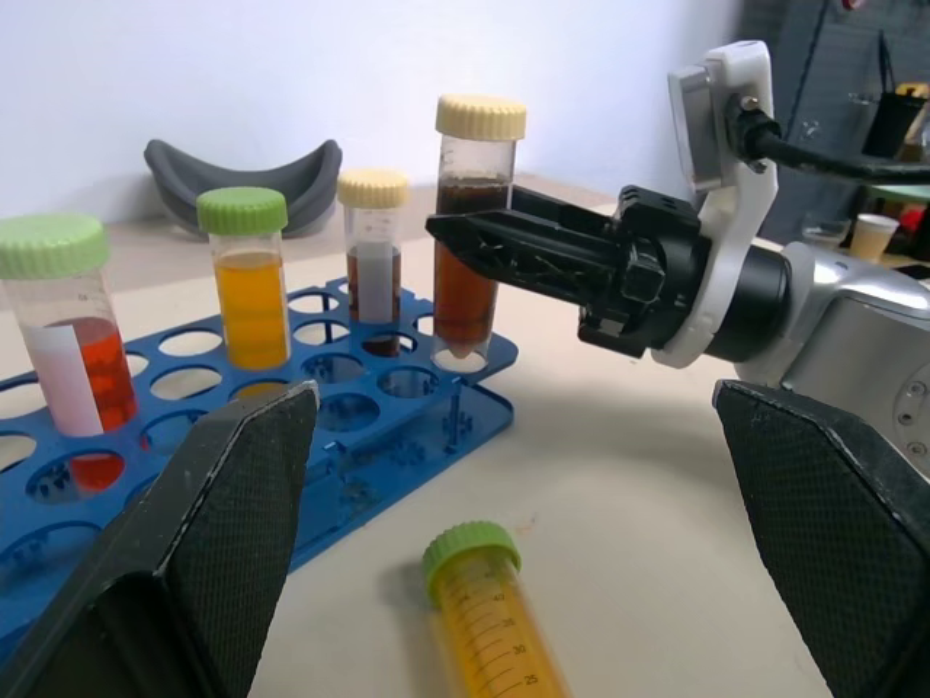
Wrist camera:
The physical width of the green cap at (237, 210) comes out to 3 cm.
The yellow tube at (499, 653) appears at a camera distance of 17 cm.
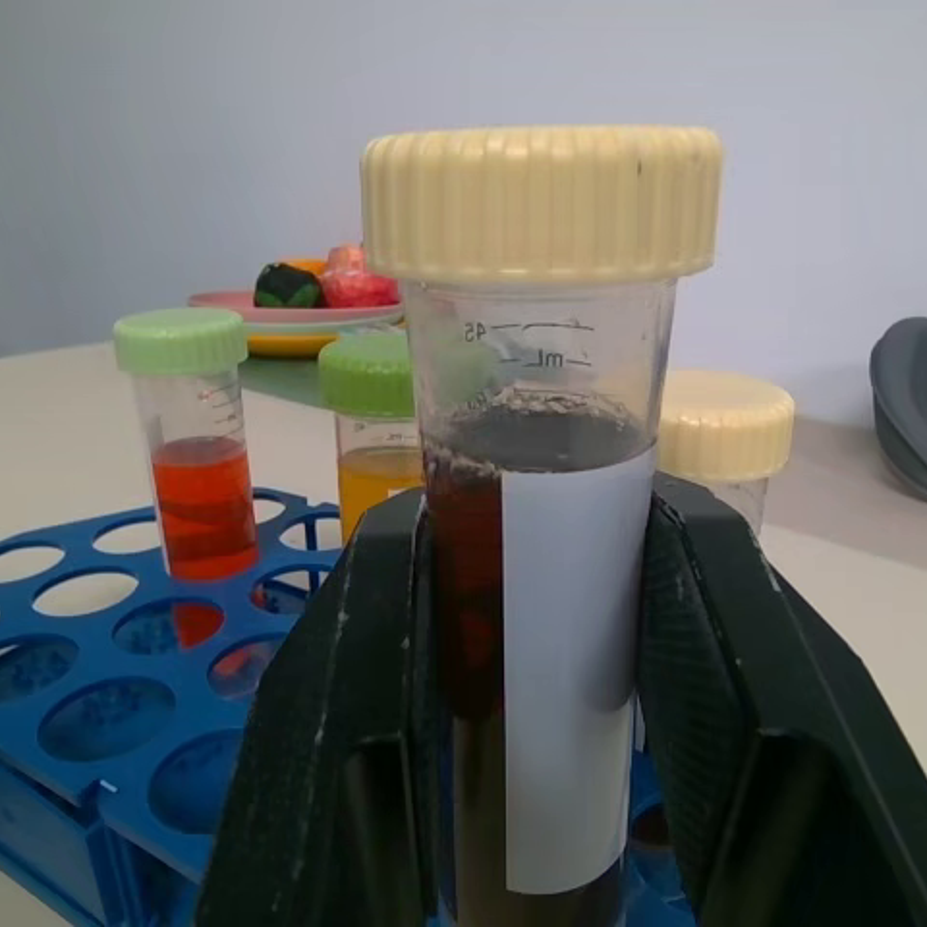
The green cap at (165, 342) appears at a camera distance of 20 cm.
